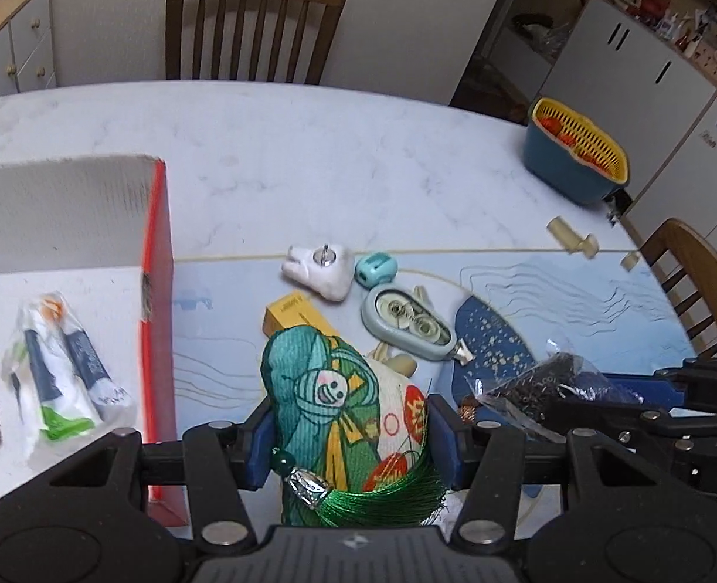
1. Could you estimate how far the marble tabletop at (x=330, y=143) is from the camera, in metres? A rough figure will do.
Estimated at 0.49 metres.
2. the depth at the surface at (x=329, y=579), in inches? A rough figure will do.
About 2 inches from the camera.
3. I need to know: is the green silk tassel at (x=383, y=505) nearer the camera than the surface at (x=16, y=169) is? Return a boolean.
True
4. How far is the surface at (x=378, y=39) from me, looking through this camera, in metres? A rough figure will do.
It's roughly 1.16 metres from the lens.
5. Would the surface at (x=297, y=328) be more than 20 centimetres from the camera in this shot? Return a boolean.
False
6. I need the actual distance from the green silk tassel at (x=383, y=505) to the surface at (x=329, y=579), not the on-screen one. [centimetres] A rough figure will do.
It comes to 8 centimetres.
